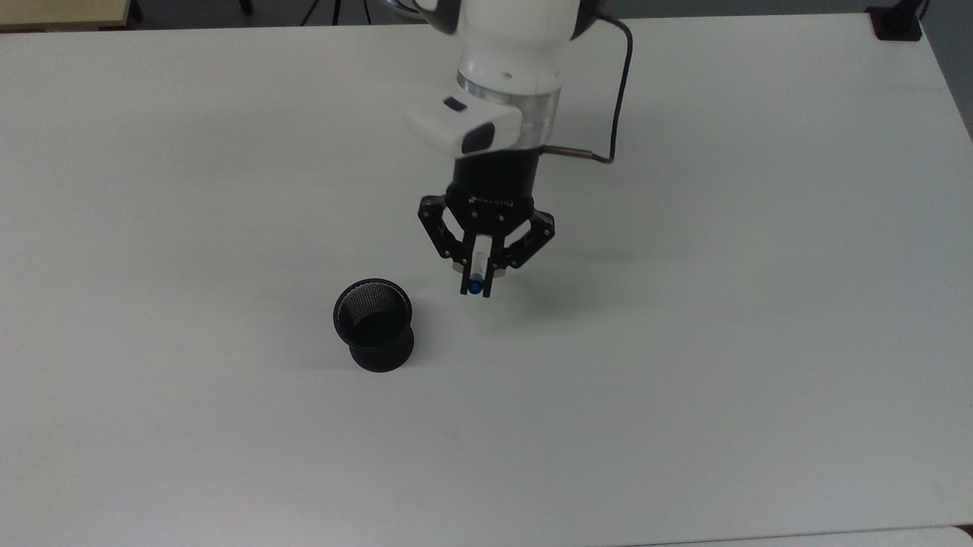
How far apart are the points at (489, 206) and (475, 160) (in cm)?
6.1
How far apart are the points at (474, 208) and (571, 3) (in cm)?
20.0
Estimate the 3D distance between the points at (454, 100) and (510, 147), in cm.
6.4
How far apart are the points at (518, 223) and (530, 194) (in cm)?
3.4
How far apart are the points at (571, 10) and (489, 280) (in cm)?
27.4
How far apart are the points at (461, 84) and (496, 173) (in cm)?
7.9
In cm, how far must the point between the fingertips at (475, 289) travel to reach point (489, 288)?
1.8
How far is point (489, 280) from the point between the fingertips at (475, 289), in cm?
2.8
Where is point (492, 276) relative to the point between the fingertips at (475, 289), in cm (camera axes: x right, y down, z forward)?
1.8, -1.3, -1.9
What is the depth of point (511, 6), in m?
0.494
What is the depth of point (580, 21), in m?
0.615
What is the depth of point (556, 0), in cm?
49.4
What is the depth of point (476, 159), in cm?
57.8
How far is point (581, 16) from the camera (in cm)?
61.0
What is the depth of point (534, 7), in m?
0.493
